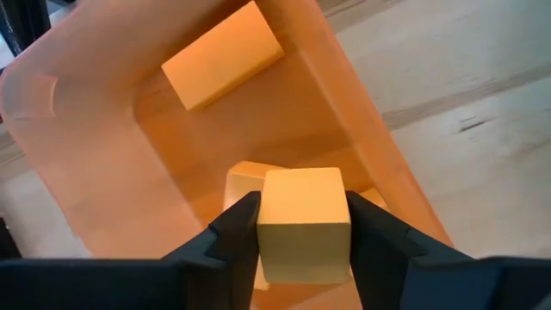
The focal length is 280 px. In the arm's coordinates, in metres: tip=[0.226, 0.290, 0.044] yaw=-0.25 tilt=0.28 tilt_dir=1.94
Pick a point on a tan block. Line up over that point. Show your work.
Tan block: pixel (303, 222)
Where the gripper would land: (303, 206)
Error right in the image ≈ 0.002 m
Error up in the image ≈ 0.003 m
Image right, in the arm's axes = (cos(yaw), sin(yaw)) = (cos(-0.25), sin(-0.25)) = (0.969, -0.247)
Image up, in the arm's axes = (-sin(yaw), cos(yaw)) = (0.247, 0.969)
Move = error right × image right + error up × image up = 0.002 × (0.969, -0.247) + 0.003 × (0.247, 0.969) = (0.003, 0.002) m
Goal = tip + move = (0.226, 0.290) + (0.003, 0.002) = (0.229, 0.292) m
Distance to move = √(0.003² + 0.002²) = 0.004 m
Lined up to begin with (within 0.02 m)? 0.004 < 0.02, so yes
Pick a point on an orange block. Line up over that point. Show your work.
Orange block: pixel (238, 48)
Where the gripper would land: (303, 206)
Error right in the image ≈ -0.036 m
Error up in the image ≈ 0.070 m
Image right, in the arm's axes = (cos(yaw), sin(yaw)) = (cos(-0.25), sin(-0.25)) = (0.969, -0.247)
Image up, in the arm's axes = (-sin(yaw), cos(yaw)) = (0.247, 0.969)
Move = error right × image right + error up × image up = -0.036 × (0.969, -0.247) + 0.070 × (0.247, 0.969) = (-0.018, 0.077) m
Goal = tip + move = (0.226, 0.290) + (-0.018, 0.077) = (0.208, 0.367) m
Distance to move = √((-0.018)² + 0.077²) = 0.079 m
Lined up to begin with (within 0.02 m)? 0.079 ≥ 0.02, so no
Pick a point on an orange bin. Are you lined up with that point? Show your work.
Orange bin: pixel (133, 156)
Where the gripper would land: (303, 206)
Error right in the image ≈ -0.108 m
Error up in the image ≈ 0.013 m
Image right, in the arm's axes = (cos(yaw), sin(yaw)) = (cos(-0.25), sin(-0.25)) = (0.969, -0.247)
Image up, in the arm's axes = (-sin(yaw), cos(yaw)) = (0.247, 0.969)
Move = error right × image right + error up × image up = -0.108 × (0.969, -0.247) + 0.013 × (0.247, 0.969) = (-0.101, 0.039) m
Goal = tip + move = (0.226, 0.290) + (-0.101, 0.039) = (0.125, 0.329) m
Distance to move = √((-0.101)² + 0.039²) = 0.108 m
Lined up (within 0.02 m)? 0.108 ≥ 0.02, so no
